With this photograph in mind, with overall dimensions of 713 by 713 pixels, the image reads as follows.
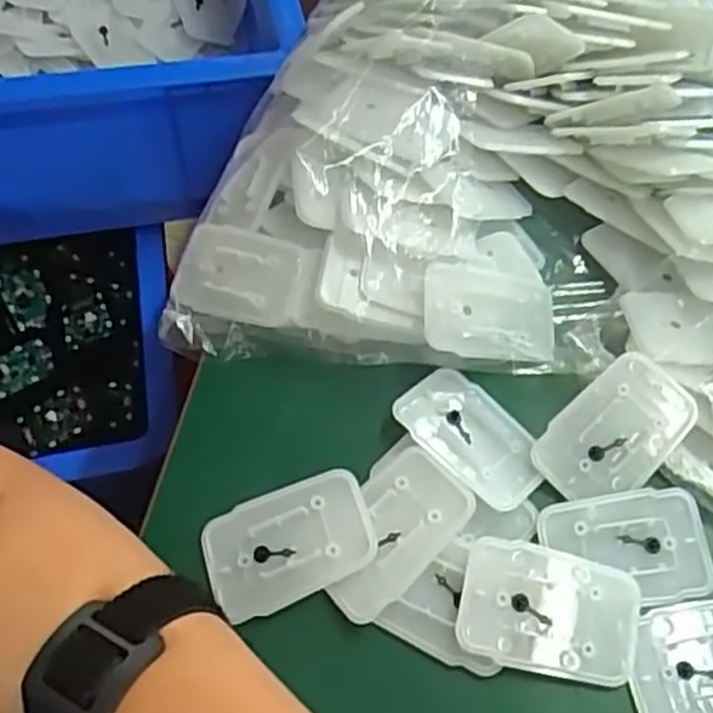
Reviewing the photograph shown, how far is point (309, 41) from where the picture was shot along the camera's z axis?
0.403 m

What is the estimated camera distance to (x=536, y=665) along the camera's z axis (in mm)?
308

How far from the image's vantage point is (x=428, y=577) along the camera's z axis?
1.061ft

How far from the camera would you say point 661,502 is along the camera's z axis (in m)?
0.331

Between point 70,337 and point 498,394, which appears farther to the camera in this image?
point 70,337

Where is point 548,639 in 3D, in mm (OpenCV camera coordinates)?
(75, 109, 310)

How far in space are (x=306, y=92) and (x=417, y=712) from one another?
0.292 m

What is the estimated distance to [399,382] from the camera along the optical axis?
0.360 metres

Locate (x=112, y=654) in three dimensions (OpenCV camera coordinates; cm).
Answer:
(-7.5, 9.1, 25.4)

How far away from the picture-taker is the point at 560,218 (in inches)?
16.02

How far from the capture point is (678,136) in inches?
15.27

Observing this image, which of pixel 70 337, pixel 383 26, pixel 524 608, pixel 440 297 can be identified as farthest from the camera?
pixel 70 337

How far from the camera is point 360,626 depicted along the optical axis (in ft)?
1.046

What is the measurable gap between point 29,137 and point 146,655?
1.084ft

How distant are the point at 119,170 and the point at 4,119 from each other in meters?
0.078

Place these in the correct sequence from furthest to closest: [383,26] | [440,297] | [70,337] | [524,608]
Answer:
[70,337] > [383,26] > [440,297] > [524,608]

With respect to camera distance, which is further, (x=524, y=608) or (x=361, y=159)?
(x=361, y=159)

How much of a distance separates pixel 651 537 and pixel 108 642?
0.213 meters

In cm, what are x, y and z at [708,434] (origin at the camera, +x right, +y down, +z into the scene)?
(15.2, 3.3, 33.3)

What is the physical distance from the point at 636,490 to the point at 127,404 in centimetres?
36.1

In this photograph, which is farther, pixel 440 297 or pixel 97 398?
pixel 97 398

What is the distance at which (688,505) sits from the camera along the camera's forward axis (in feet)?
1.083

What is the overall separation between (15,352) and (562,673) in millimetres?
404
